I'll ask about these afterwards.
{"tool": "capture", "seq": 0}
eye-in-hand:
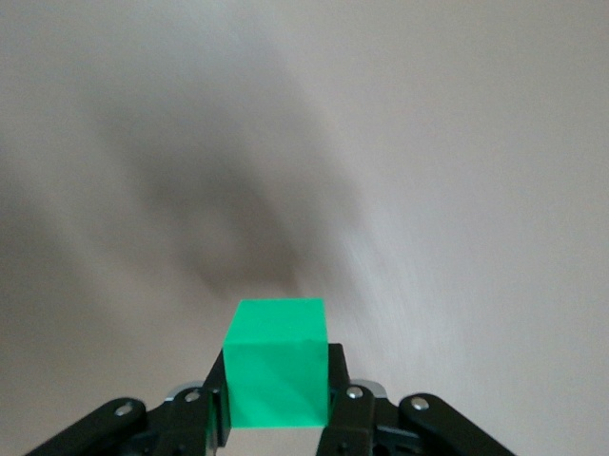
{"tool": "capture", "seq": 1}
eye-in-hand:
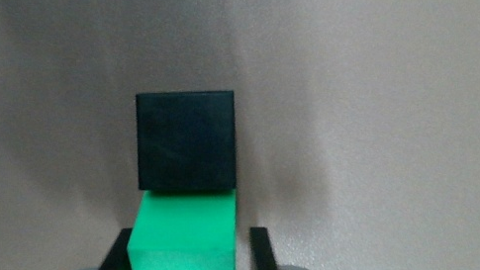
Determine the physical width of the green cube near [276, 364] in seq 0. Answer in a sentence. The green cube near [276, 364] in seq 0 measures 3.6cm across.
